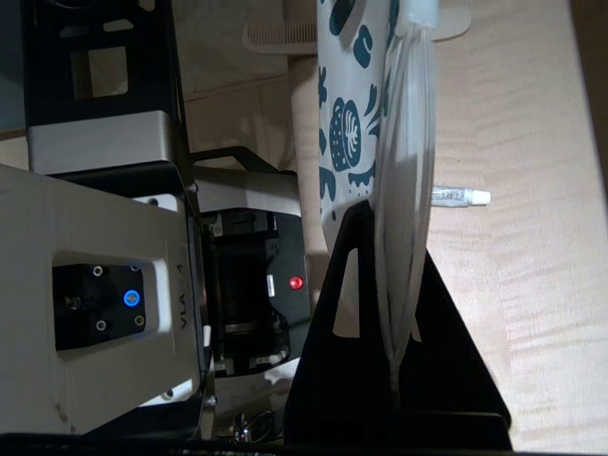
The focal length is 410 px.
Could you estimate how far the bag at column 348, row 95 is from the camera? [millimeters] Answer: 126 mm
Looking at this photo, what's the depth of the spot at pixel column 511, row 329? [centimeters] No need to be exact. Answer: 26 cm
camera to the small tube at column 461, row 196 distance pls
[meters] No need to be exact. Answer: 0.26 m
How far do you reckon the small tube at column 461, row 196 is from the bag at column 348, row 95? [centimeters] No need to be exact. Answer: 17 cm
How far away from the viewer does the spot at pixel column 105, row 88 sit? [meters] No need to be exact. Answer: 0.45 m
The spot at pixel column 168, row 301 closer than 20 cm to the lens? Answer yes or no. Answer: no
